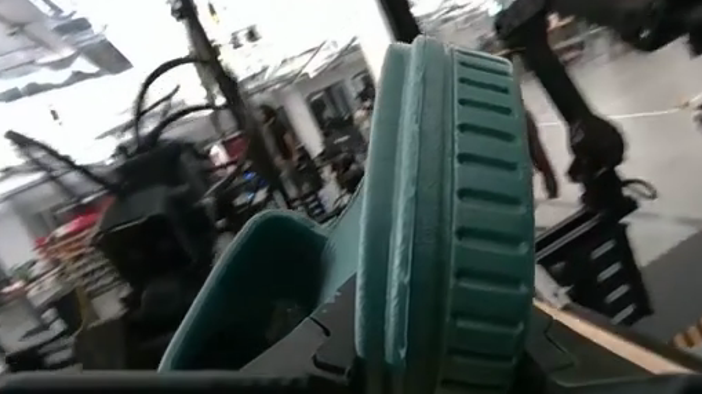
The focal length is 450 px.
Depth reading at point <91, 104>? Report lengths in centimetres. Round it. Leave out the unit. 469
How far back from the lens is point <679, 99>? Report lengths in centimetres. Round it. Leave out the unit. 365
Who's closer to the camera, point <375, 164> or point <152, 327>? point <375, 164>
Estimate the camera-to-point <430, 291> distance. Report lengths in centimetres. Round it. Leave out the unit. 6
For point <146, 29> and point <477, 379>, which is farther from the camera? point <146, 29>
